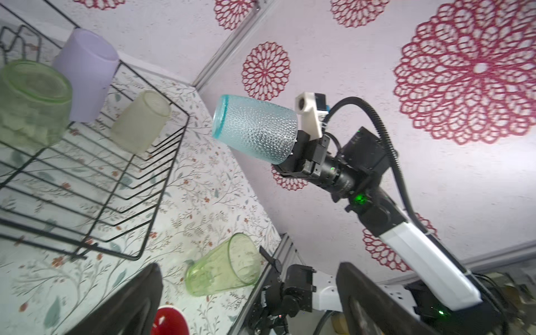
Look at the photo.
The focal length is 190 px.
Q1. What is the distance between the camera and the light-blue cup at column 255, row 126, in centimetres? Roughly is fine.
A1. 23 centimetres

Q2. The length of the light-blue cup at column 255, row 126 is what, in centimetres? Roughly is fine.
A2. 11 centimetres

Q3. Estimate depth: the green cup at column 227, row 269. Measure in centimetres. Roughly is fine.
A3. 31 centimetres

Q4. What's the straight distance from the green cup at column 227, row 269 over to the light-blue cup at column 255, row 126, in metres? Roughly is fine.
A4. 0.22 metres

